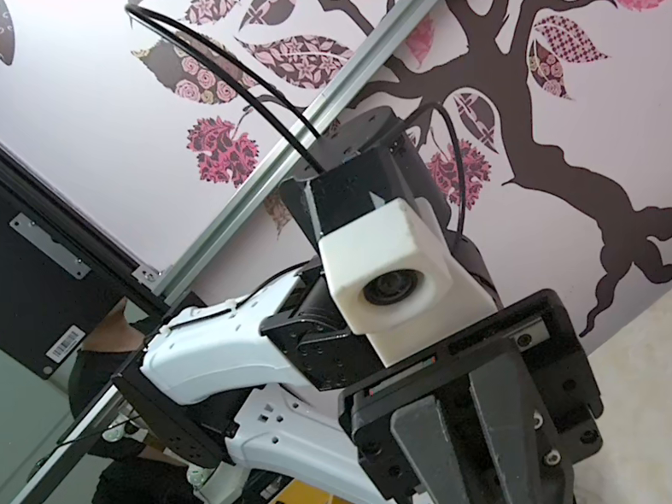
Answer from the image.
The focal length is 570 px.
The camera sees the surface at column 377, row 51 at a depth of 64.8 centimetres.
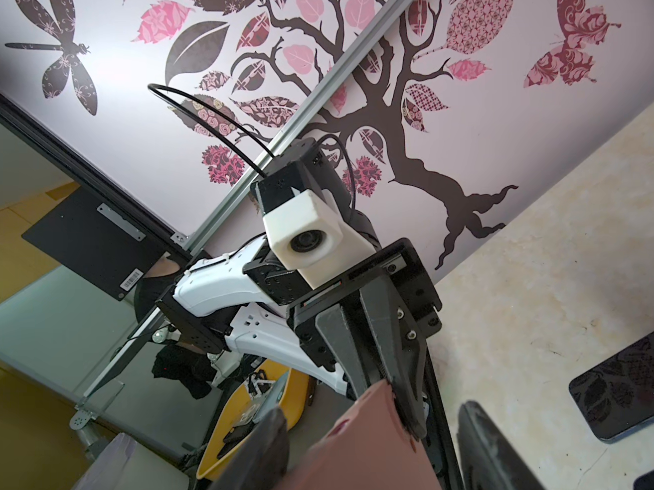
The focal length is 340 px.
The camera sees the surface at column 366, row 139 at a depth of 67.9 centimetres.
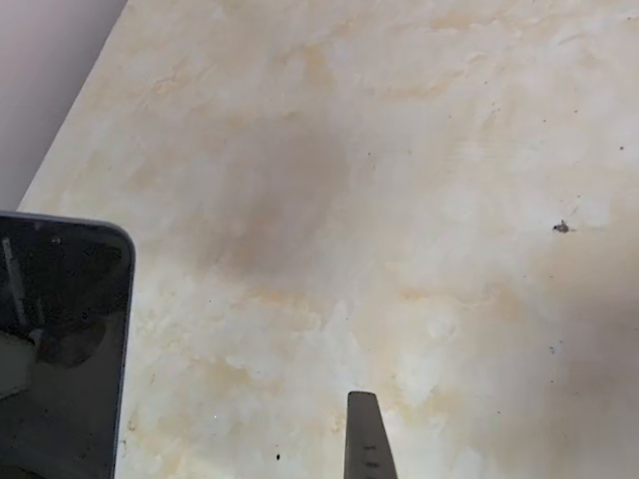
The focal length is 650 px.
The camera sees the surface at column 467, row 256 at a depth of 34.1 centimetres.
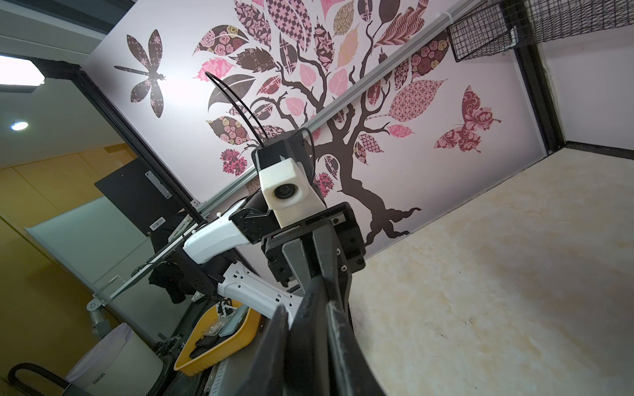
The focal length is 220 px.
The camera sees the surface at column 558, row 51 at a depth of 53.8 centimetres.
